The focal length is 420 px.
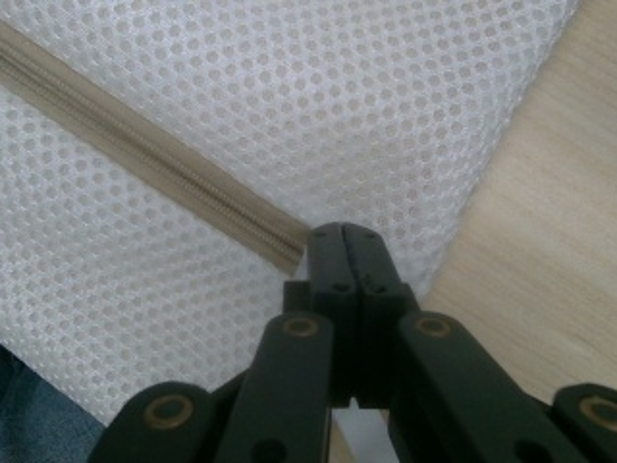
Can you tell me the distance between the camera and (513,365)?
0.112m

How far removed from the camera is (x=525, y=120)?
10.6cm

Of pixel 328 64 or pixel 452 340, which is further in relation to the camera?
pixel 328 64

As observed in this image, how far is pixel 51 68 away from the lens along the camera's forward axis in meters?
0.099

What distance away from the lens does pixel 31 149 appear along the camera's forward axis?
9.7 centimetres

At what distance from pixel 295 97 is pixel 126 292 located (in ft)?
0.197

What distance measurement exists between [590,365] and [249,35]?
126mm

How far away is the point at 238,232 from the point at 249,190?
0.39 inches

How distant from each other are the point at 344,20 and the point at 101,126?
67 millimetres

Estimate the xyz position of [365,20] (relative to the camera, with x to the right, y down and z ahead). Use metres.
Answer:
(0.015, -0.056, 0.110)

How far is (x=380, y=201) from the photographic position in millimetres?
96

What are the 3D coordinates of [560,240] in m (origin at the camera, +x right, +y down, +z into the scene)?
(0.066, 0.002, 0.110)

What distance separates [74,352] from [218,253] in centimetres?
4.3

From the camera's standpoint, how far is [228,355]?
0.095 meters

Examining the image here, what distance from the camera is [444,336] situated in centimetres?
6.3

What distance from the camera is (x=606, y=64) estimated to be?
107mm

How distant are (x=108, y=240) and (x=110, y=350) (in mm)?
26

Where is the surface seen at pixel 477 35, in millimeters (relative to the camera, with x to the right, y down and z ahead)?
(43, -50, 106)

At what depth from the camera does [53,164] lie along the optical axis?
96 mm

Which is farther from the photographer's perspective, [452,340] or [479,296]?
[479,296]

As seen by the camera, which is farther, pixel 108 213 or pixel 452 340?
pixel 108 213
